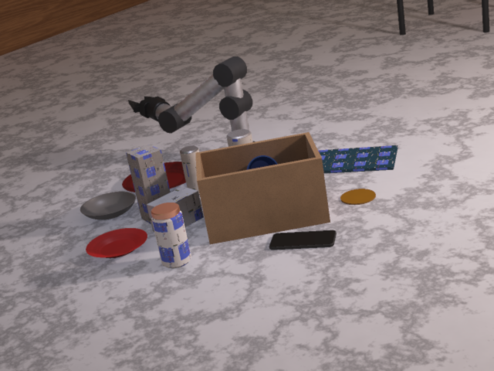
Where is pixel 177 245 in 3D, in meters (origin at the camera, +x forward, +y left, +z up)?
(1.793, 0.159, -0.138)

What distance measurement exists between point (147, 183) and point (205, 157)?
0.17 meters

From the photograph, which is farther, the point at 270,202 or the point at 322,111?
the point at 322,111

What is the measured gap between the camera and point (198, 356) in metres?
1.47

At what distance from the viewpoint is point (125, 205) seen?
2202mm

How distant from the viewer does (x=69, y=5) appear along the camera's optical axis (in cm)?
517.4

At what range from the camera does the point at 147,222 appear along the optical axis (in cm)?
208.9

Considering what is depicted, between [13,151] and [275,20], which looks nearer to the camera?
[13,151]

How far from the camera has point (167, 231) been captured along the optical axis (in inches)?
69.89

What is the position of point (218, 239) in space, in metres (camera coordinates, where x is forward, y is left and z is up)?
(1.899, 0.069, -0.131)

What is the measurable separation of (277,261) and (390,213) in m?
0.33

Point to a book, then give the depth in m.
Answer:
(359, 159), 2.226 m

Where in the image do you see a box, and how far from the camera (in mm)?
(147,176), 2014 mm

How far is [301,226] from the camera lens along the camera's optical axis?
1.90 m

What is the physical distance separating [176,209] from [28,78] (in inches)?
98.70

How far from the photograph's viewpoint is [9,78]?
4086mm

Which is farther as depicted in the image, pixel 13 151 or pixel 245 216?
pixel 13 151

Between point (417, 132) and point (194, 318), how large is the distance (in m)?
1.08

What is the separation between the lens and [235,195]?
73.24 inches
